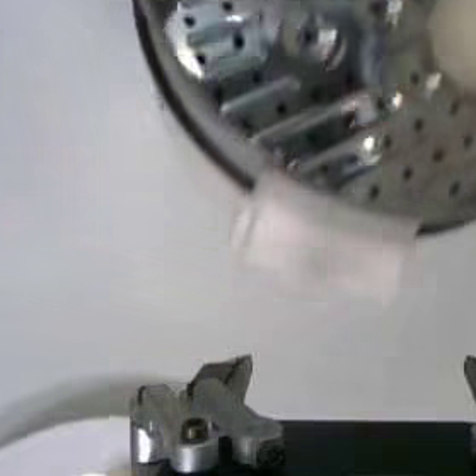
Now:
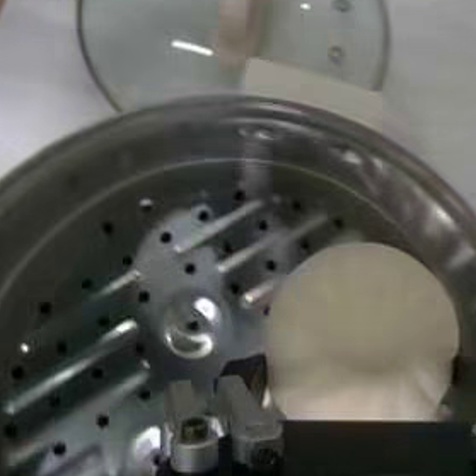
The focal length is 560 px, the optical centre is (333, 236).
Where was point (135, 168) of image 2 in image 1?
out of view
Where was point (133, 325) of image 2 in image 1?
out of view
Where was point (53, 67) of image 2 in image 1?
out of view
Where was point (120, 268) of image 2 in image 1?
out of view
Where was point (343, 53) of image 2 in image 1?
out of view
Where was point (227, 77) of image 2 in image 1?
out of view
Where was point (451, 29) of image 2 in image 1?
out of view
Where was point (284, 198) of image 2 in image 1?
out of view
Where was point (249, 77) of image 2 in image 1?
out of view
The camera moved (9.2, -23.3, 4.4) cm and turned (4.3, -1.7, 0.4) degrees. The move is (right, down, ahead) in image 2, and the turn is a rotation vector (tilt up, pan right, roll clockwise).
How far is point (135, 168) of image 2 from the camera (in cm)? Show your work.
Same point in image 1: out of view, so can't triangulate
Depth by eye: about 31.3 cm
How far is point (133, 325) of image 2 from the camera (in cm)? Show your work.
Same point in image 1: out of view, so can't triangulate
Depth by eye: about 31.2 cm
